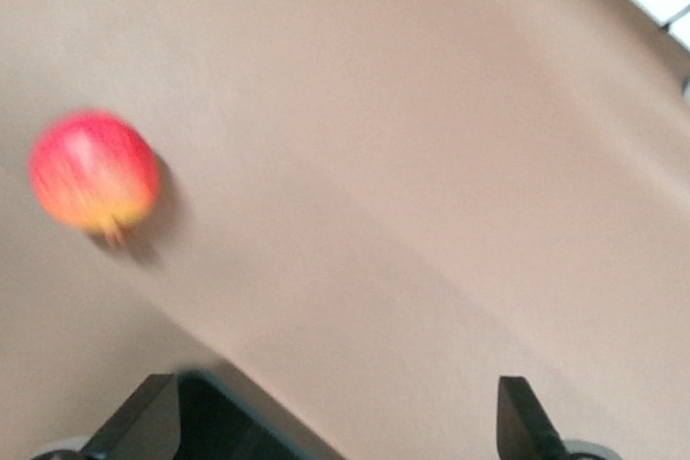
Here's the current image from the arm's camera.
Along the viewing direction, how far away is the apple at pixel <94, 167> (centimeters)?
33.6 centimeters
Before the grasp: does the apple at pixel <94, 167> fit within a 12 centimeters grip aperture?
Yes
